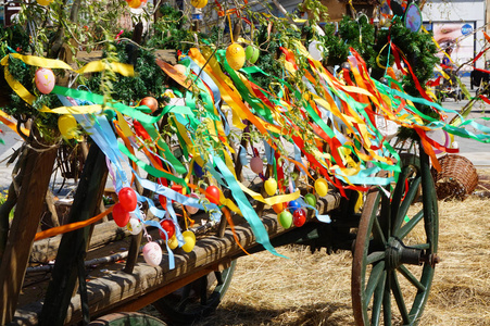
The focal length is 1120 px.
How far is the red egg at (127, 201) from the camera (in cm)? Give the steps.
Edges: (127, 186), (127, 212)
Actual size ≈ 7.0 cm
Apparent size = 212 - 186 = 26 px
Depth = focal length × actual size / apparent size = 1120 × 7.0 / 26 = 301.5 cm
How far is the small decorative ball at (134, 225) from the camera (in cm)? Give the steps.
Edges: (133, 213), (133, 235)
Actual size ≈ 6.6 cm
Apparent size = 235 - 213 = 22 px
Depth = focal length × actual size / apparent size = 1120 × 6.6 / 22 = 336.0 cm
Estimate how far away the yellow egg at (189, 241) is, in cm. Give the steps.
Edges: (189, 230), (188, 252)
Actual size ≈ 6.9 cm
Apparent size = √((189 - 188)² + (252 - 230)²) = 22 px
Depth = focal length × actual size / apparent size = 1120 × 6.9 / 22 = 351.3 cm
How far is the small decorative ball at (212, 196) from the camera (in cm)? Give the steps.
Edges: (212, 185), (212, 203)
Actual size ≈ 5.5 cm
Apparent size = 203 - 185 = 18 px
Depth = focal length × actual size / apparent size = 1120 × 5.5 / 18 = 342.2 cm
